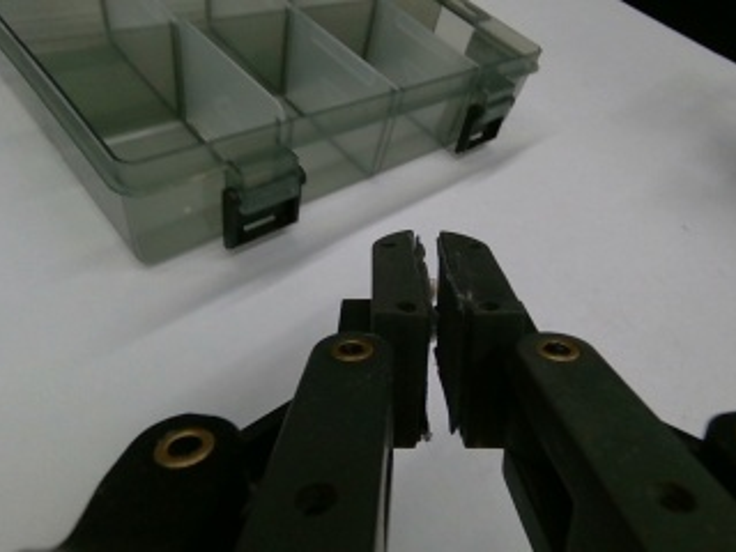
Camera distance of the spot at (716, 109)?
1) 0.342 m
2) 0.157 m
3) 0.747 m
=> 1) 0.342 m
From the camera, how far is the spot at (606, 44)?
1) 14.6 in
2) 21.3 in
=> 1) 14.6 in
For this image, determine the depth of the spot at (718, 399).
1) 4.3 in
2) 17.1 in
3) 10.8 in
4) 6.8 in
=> 4) 6.8 in
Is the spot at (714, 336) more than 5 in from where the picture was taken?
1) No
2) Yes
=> 2) Yes
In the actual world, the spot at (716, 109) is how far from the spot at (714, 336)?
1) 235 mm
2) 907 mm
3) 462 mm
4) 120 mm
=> 1) 235 mm
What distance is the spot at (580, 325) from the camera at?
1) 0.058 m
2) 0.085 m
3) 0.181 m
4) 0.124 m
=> 3) 0.181 m
